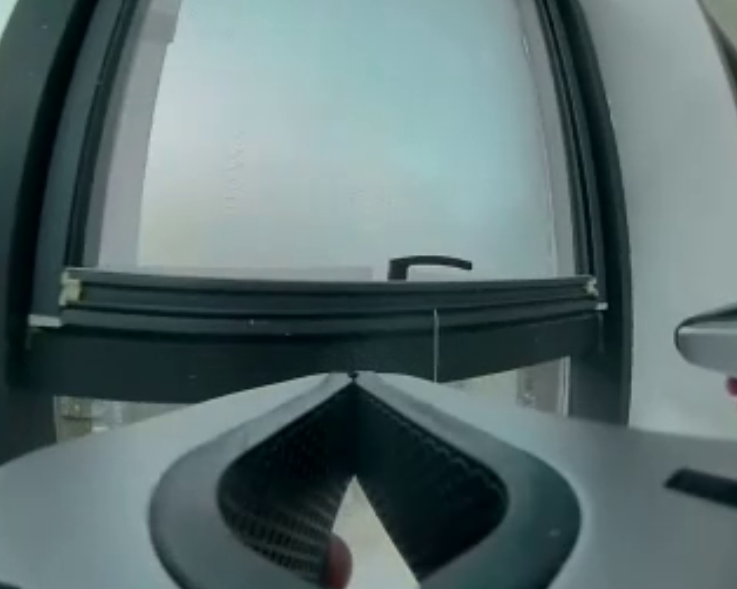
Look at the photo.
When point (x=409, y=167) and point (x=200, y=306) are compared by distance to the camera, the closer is point (x=200, y=306).
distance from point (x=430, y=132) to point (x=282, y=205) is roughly 28 centimetres
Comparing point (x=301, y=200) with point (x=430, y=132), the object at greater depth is point (x=430, y=132).
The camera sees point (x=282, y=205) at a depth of 45 centimetres.
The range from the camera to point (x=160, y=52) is 36 centimetres.
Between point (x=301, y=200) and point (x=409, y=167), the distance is 19 centimetres.
